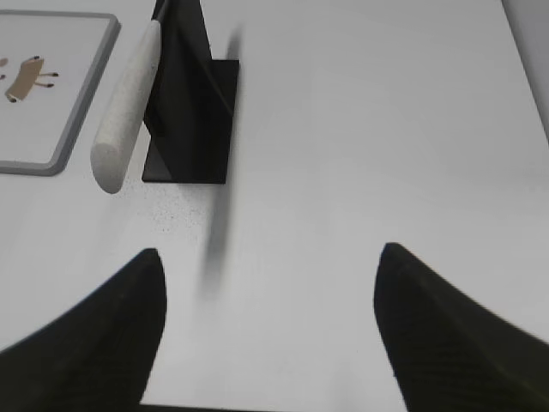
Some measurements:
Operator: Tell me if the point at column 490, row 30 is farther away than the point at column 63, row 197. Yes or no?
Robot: Yes.
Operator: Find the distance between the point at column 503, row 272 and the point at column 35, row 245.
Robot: I get 0.393 m.
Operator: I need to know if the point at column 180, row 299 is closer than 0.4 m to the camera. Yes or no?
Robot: Yes.
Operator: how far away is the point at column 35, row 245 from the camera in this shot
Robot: Depth: 0.367 m.
